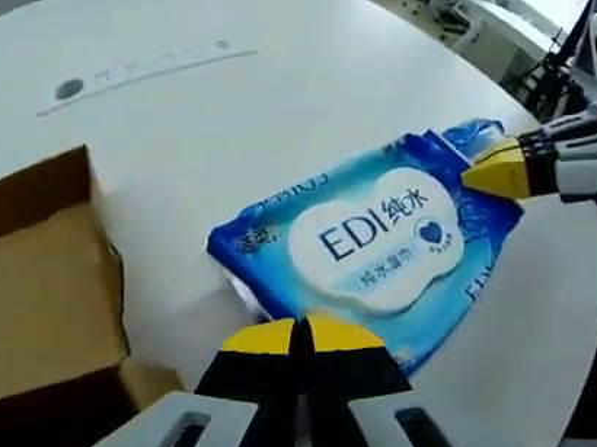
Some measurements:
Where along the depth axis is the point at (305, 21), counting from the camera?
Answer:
Around 0.445 metres.
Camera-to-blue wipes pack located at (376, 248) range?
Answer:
Around 0.156 metres.
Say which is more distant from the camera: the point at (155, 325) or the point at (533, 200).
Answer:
The point at (533, 200).
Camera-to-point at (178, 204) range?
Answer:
Around 0.219 metres.
